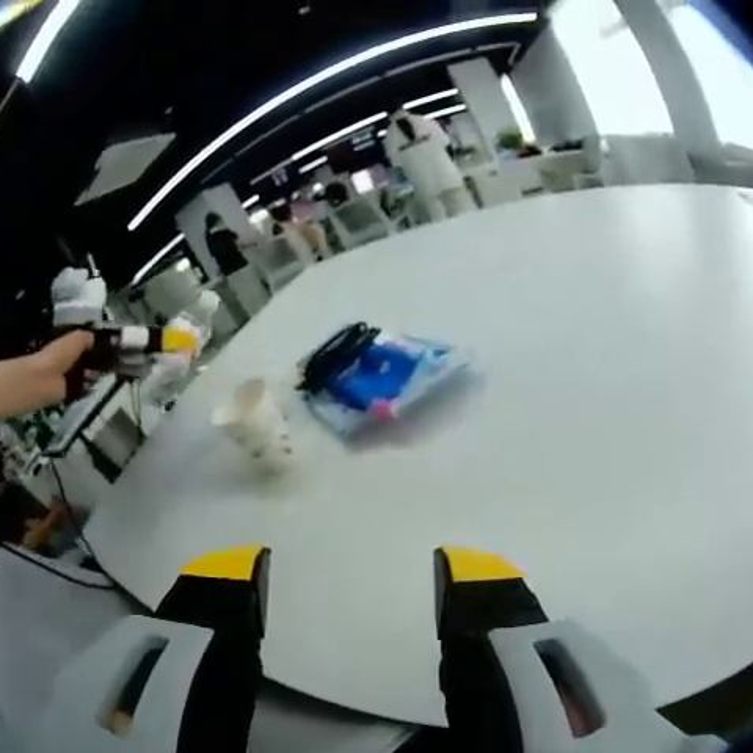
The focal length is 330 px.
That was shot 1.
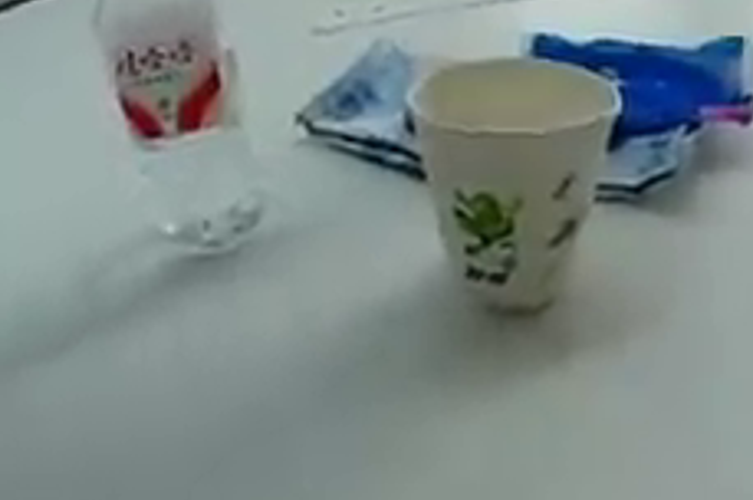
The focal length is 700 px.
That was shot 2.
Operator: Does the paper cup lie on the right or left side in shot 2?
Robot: right
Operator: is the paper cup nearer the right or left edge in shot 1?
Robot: left
